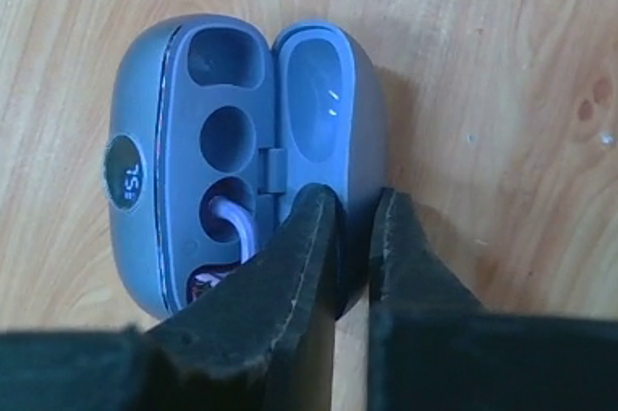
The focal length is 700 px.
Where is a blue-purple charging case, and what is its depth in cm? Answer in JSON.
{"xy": [246, 120], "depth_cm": 13.9}
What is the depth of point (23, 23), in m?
0.196
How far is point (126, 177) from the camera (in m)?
0.133
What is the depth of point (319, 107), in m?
0.141
